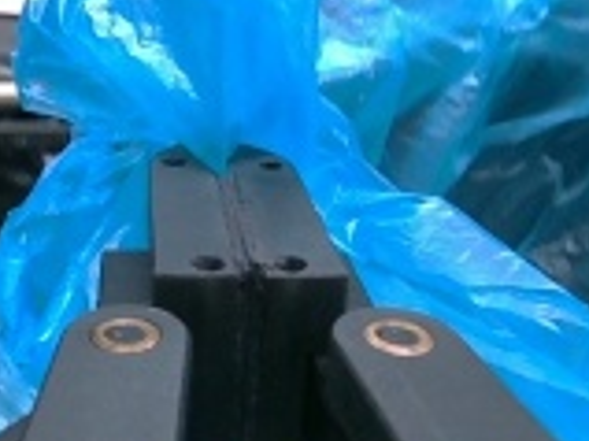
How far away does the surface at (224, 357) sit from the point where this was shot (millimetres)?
Around 90mm

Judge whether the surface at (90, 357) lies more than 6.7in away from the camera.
No

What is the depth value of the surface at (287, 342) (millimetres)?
Around 91mm

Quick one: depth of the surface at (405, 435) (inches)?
Around 2.7in

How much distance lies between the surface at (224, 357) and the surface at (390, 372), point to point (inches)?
Around 0.8in

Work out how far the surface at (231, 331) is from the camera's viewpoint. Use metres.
Around 0.089m

